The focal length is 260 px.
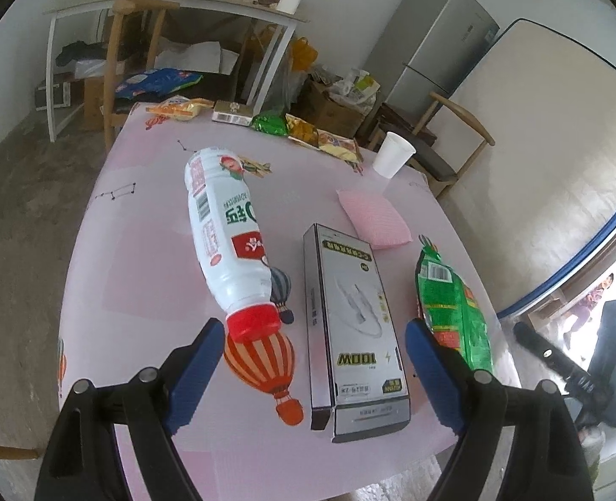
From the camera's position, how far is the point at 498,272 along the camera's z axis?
116.2 centimetres

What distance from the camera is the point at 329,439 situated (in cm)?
17.2

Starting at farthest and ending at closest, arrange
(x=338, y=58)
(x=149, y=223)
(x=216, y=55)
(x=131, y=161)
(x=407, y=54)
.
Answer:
(x=338, y=58) → (x=407, y=54) → (x=216, y=55) → (x=131, y=161) → (x=149, y=223)

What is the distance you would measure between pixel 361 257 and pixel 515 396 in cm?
23.2

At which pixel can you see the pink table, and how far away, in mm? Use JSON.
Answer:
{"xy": [150, 241], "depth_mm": 223}

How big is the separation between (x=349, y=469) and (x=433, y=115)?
210.3 centimetres

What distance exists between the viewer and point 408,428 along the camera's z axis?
196 millimetres

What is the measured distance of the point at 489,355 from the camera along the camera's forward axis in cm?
27.6

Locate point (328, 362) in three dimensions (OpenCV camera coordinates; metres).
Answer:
(0.016, 0.089, 0.195)

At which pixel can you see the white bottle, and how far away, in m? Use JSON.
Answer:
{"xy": [223, 233], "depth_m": 0.195}

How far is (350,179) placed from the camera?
1.478 feet

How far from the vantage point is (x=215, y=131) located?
39.4 centimetres

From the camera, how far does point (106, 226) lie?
0.209 meters

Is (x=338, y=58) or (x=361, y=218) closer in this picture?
(x=361, y=218)

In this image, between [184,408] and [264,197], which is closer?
[184,408]

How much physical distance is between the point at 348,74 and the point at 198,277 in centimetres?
230.5

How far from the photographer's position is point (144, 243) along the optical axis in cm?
21.9

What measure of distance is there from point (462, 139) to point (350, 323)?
172.7 cm

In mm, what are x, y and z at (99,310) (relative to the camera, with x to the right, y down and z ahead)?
(-173, 49, 161)
